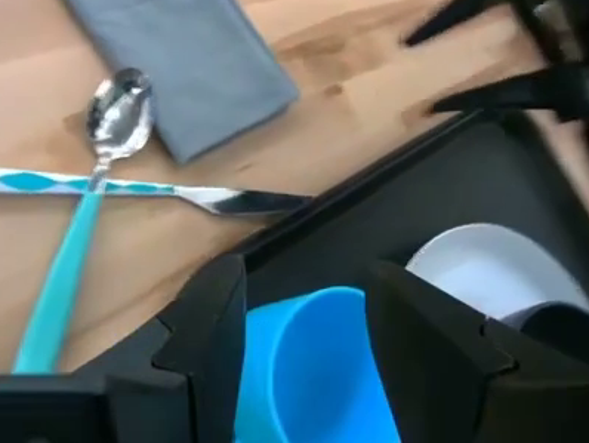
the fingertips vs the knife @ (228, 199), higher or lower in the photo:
lower
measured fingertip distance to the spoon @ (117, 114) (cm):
22
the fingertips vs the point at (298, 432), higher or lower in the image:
higher
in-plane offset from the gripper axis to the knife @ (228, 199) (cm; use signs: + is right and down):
-3, 6
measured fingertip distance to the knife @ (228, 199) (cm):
22
